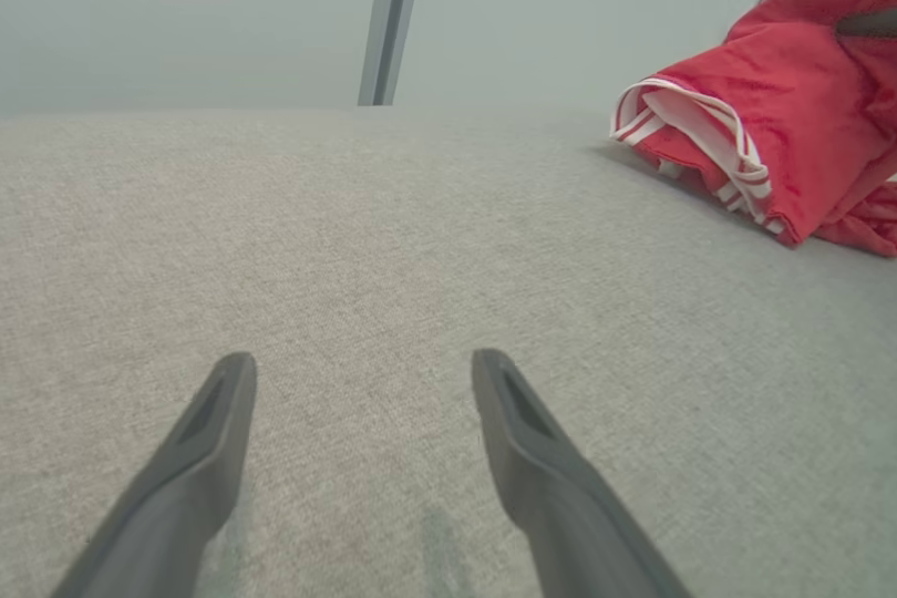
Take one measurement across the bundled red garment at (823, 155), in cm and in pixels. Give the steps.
True size ≈ 18.9 cm
Endpoints: (738, 21), (888, 255)
Size in the image = √((888 - 738)² + (255 - 21)²) = 278 px
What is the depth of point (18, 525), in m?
0.11
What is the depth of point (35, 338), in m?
0.15
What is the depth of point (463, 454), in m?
0.14
